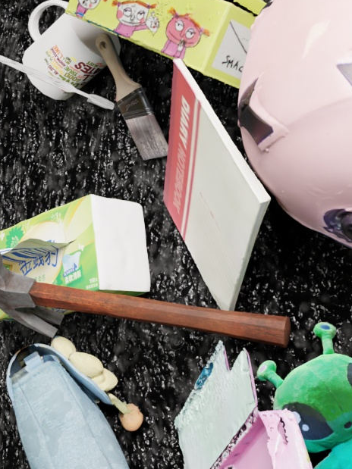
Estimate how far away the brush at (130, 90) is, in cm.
75.1
